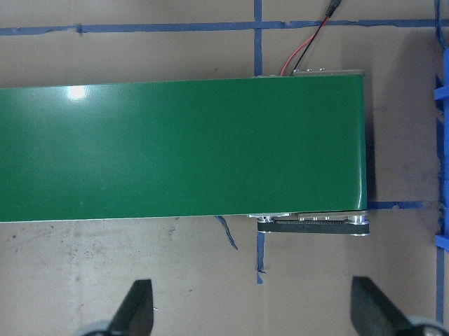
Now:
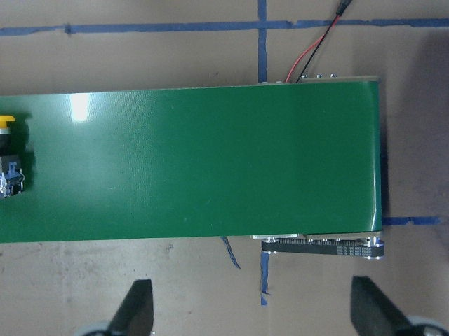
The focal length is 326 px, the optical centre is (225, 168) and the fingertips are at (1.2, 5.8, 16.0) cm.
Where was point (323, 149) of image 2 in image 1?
[314, 136]
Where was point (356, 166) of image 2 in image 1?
[343, 151]
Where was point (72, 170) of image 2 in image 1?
[78, 155]
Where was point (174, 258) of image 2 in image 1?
[176, 240]
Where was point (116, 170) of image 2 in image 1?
[120, 155]
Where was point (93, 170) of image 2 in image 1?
[97, 155]
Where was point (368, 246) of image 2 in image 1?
[355, 223]
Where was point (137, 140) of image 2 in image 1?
[140, 128]
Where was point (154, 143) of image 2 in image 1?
[157, 131]
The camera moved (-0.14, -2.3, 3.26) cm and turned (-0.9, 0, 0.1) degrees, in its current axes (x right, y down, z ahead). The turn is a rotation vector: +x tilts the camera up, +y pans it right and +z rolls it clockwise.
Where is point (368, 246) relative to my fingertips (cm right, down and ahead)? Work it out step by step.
In image 1: (355, 223)
Lens distortion: small
Corrected for the turn = (355, 223) rotated by (0.9, 0, -0.1) degrees = (355, 218)
Disparity in y = 218 - 246 = -28 px
Pixels from centre = 218 - 168 = 50 px
Depth = (focal length × move down - pixels from centre × move ahead) / disparity = (326 × (-2.3) - 50 × 3.26) / (-28) = (-749.8 - 163) / (-28) = -912.8 / (-28) = 32.6 cm
Right of the camera = (x - centre x) × depth / focal length = (368 - 225) × 32.6 / 326 = 14.3 cm
Down from the camera = (y - centre y) × depth / focal length = (246 - 168) × 32.6 / 326 = 7.8 cm
Offset = (right, down, depth) - fingertips = (14.3, 7.8, 32.6) - (1.2, 5.8, 16.0) = (13.1, 2.0, 16.6) cm
If I closed now, would that point be between the fingertips? no
